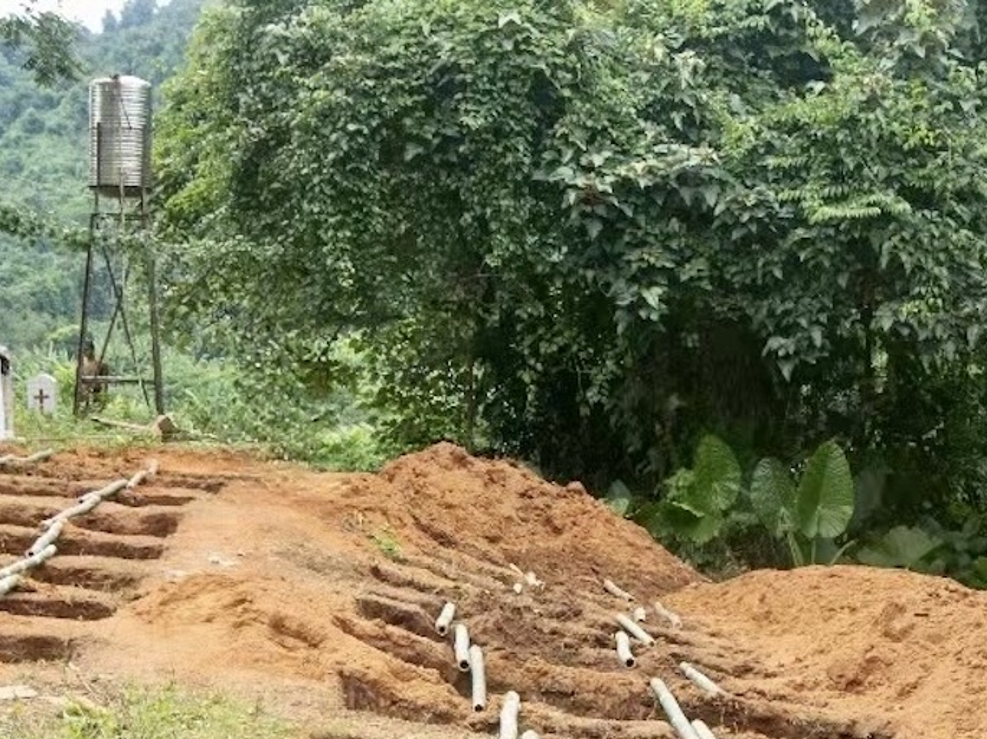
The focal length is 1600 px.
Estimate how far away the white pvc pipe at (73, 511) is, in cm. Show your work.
Opposite edges: (44, 527), (102, 490)
Actual size ≈ 29.2 cm
Apparent size = sqrt((102 - 44)^2 + (527 - 490)^2) = 69 px
Depth = focal length * actual size / apparent size = 1600 * 29.2 / 69 = 677.1 cm
